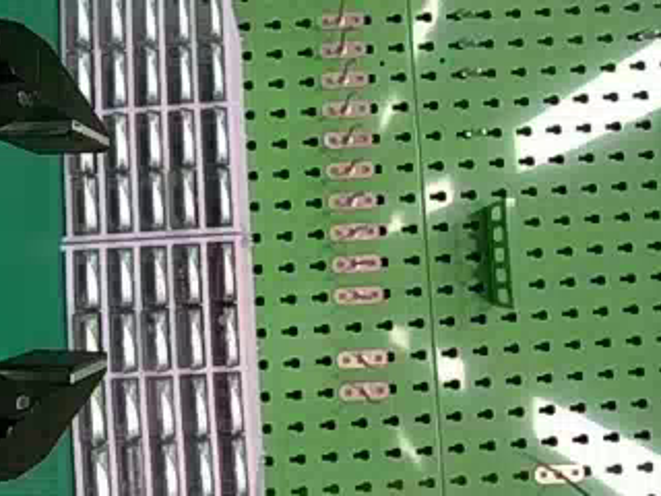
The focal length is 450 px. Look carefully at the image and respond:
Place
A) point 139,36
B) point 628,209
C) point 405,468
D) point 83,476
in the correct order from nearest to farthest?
point 83,476
point 139,36
point 405,468
point 628,209

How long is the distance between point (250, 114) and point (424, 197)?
0.309 metres

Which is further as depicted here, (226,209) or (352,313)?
(352,313)

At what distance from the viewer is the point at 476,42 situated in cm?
74.8

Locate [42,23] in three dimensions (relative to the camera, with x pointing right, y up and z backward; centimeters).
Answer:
(-34.6, 27.0, -50.9)

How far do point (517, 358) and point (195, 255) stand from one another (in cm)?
52.2

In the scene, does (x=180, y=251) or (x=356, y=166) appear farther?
(x=356, y=166)

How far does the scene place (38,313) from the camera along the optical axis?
471mm

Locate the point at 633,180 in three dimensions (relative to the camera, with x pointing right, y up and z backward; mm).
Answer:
(489, 109, -753)

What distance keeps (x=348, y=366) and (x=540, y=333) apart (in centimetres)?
30.9

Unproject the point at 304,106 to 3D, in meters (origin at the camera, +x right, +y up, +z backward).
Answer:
(-0.043, 0.228, -0.720)

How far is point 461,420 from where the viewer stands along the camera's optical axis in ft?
2.326

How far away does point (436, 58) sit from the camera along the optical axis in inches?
29.20

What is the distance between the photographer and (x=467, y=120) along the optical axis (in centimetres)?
73.9

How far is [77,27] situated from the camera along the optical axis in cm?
54.0

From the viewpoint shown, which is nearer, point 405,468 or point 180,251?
point 180,251

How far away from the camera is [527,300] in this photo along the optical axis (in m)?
0.728

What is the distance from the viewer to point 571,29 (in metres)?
0.761

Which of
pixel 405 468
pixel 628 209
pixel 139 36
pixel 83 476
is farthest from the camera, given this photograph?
pixel 628 209

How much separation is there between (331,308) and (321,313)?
0.017 meters

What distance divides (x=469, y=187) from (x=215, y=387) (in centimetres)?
49.2

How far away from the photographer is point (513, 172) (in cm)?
73.9

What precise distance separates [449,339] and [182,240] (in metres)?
0.436
